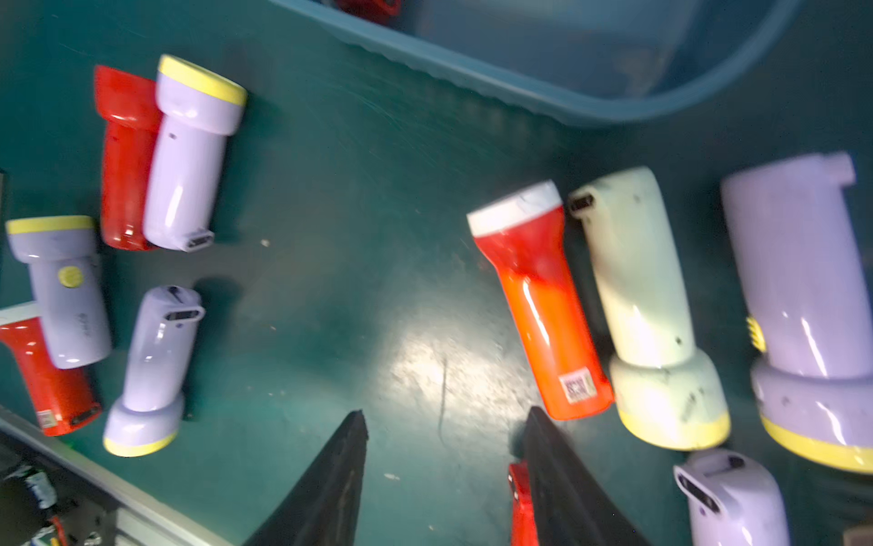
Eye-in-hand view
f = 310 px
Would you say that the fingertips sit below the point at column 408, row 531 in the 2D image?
No.
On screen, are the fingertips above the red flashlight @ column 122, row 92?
No.
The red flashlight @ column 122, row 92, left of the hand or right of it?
My answer: left.
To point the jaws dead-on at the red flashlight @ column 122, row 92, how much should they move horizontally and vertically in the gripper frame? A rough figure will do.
Shift 21 centimeters to the left and 9 centimeters up.
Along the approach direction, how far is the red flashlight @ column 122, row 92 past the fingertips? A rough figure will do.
I'd say 16 centimeters.
